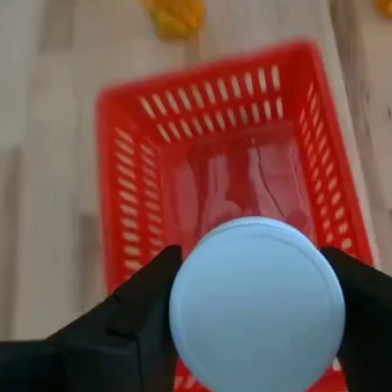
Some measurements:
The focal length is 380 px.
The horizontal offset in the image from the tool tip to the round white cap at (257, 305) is 0.3 centimetres left.
